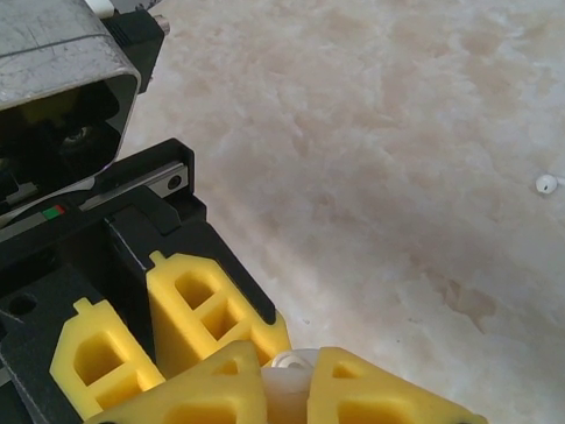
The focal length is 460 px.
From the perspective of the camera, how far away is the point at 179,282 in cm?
13.0

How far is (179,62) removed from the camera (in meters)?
0.53

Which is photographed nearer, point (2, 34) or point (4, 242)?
point (2, 34)

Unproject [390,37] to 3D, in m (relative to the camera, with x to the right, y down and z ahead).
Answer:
(0.118, -0.190, 0.493)

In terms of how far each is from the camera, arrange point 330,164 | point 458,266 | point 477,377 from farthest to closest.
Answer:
point 330,164 → point 458,266 → point 477,377

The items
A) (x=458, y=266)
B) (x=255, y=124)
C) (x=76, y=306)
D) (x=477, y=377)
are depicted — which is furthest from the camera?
(x=255, y=124)

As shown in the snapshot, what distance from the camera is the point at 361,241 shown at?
0.39 metres

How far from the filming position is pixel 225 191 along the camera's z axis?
0.44m

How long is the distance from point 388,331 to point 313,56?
304 mm

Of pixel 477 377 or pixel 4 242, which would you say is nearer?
pixel 4 242

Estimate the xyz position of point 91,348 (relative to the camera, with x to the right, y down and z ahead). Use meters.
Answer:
(-0.047, 0.034, 0.113)

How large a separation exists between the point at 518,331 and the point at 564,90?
24.0 centimetres

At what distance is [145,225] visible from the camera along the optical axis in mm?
136

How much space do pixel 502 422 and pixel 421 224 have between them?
0.16 metres

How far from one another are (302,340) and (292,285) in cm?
4.6

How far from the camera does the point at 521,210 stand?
381mm

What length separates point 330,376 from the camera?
7.9 centimetres

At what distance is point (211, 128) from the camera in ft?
1.57

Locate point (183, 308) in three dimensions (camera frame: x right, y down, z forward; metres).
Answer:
(-0.027, 0.026, 0.125)

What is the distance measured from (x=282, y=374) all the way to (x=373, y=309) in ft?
0.95

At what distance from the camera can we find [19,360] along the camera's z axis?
4.11 inches

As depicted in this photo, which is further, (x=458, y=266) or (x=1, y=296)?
(x=458, y=266)

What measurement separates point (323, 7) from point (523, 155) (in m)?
0.28
